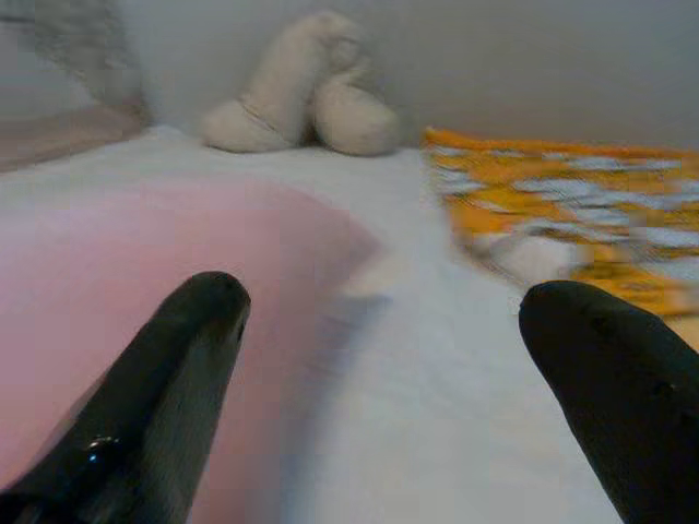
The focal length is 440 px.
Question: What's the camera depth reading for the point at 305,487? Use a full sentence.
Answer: The estimated depth of the point at 305,487 from the camera is 27.5 cm.

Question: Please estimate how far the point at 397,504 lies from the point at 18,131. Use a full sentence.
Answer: Measured point to point, the point at 397,504 and the point at 18,131 are 105.1 cm apart.

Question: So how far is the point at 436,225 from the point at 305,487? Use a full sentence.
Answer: A string stretched from the point at 436,225 to the point at 305,487 would measure 49.1 cm.

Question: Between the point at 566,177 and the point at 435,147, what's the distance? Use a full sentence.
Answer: The segment joining the point at 566,177 and the point at 435,147 has a length of 32.3 cm.

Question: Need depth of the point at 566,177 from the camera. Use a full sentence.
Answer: The camera sees the point at 566,177 at a depth of 93.1 cm.

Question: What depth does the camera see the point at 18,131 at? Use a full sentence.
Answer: The range from the camera to the point at 18,131 is 92.5 cm.

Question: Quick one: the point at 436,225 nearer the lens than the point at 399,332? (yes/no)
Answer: No.

